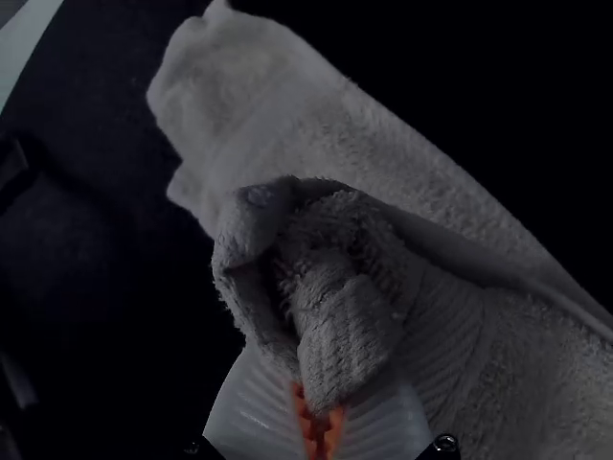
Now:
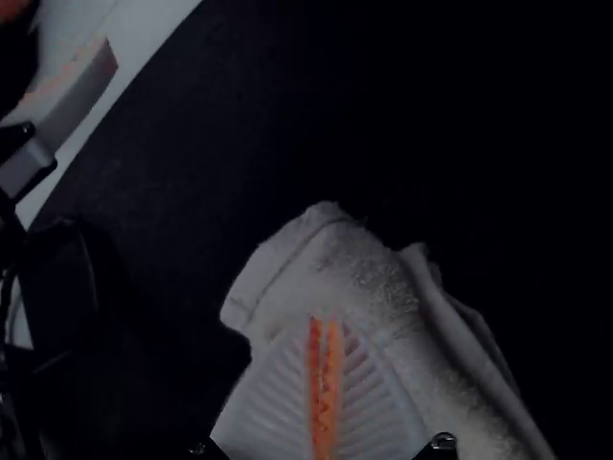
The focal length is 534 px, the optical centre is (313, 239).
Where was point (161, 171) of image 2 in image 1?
[75, 63]
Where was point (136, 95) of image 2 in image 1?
[55, 25]
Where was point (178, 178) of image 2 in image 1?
[87, 61]
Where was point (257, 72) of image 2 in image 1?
out of view
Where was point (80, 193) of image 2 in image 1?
[15, 114]
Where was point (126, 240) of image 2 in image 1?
[51, 125]
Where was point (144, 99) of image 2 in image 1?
[60, 24]
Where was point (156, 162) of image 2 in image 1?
[71, 60]
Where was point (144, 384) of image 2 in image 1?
[67, 230]
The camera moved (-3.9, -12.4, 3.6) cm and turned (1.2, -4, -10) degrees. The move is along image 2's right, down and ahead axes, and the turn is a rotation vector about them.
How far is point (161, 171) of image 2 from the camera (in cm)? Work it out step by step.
Match in image 1: (75, 63)
Lens distortion: too large to triangulate
Depth by eye: about 36.8 cm
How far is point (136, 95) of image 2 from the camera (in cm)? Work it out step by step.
Match in image 1: (55, 25)
Lens distortion: too large to triangulate
Depth by eye: about 41.8 cm
